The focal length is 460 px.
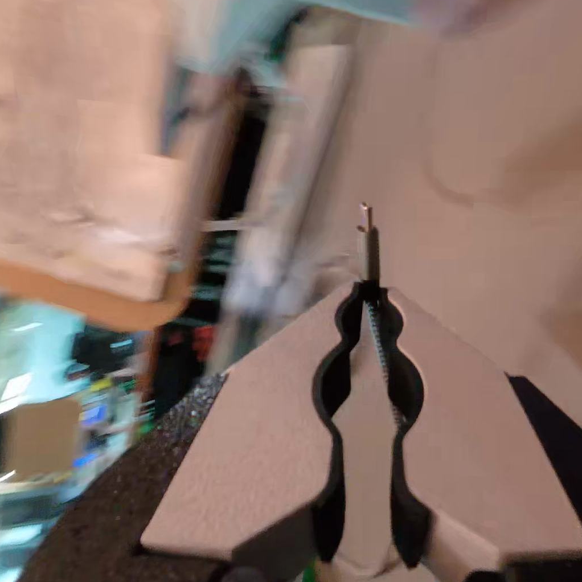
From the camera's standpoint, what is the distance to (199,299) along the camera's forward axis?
34.53 inches

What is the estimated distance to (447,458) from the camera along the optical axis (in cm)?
7.2

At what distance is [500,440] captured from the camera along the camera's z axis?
0.07 metres

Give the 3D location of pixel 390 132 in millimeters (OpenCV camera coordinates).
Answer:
(66, -99, 297)

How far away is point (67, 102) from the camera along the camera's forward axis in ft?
1.26

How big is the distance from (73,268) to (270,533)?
0.38 metres

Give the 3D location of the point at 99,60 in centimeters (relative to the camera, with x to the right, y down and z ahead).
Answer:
(-13.0, -16.0, 37.3)

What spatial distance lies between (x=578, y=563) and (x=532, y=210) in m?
0.14

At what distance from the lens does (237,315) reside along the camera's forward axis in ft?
1.90

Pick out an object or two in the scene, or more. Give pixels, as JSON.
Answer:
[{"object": "braided usb-c cable", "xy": [382, 359]}]

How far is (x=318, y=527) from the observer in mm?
67

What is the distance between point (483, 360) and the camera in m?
0.09

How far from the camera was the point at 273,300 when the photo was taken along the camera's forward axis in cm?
45.8
